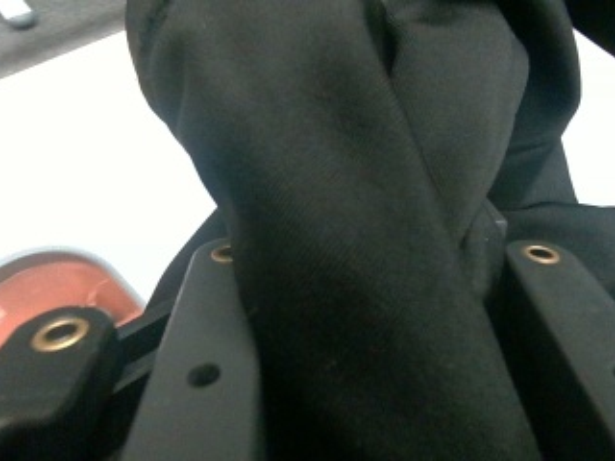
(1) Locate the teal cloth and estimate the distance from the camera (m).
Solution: not found
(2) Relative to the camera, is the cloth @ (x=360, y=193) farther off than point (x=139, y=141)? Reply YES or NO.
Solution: NO
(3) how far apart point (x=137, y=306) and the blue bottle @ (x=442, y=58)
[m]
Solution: blue bottle not found
